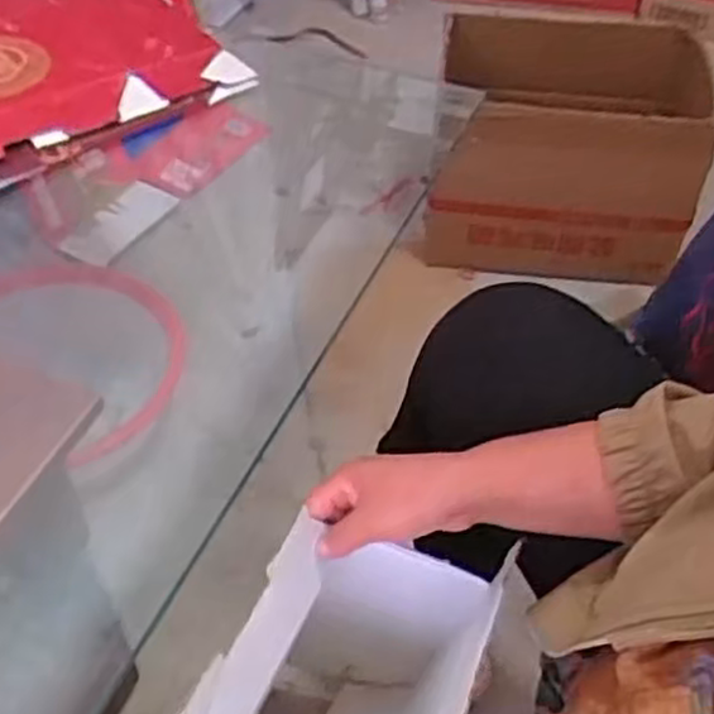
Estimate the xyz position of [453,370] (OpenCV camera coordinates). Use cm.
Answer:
(7.8, 1.1, 74.5)

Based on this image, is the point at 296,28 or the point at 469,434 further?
the point at 296,28

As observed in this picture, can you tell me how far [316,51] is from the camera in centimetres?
180.1

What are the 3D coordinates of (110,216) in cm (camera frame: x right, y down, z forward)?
(-41.3, -23.5, 153.9)

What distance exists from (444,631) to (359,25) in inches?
59.92

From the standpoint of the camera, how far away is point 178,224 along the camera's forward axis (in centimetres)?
160.6

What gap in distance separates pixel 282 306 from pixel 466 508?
89.0cm

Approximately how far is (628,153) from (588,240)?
0.16 meters

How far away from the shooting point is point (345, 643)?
33.15 inches

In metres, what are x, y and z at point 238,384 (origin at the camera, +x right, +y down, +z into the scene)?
(-0.176, 0.041, 1.355)

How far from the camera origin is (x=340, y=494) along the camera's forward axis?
0.65 metres

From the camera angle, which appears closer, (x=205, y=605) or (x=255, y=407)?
(x=205, y=605)

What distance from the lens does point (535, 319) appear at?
735 millimetres

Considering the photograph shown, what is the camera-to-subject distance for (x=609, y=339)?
0.72 meters

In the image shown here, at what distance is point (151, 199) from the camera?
156.8 centimetres

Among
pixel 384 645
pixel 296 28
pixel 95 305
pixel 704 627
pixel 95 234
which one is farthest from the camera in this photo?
pixel 296 28

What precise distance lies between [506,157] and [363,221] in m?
0.33

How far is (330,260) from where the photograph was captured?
1.50m

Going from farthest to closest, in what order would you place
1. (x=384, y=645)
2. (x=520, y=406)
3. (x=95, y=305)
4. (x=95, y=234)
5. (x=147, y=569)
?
(x=95, y=234) > (x=95, y=305) > (x=147, y=569) > (x=384, y=645) > (x=520, y=406)

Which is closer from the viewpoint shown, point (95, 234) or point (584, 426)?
point (584, 426)

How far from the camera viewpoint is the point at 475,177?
131.4 centimetres

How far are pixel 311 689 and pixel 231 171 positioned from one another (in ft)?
3.41

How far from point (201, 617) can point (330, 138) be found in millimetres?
1036
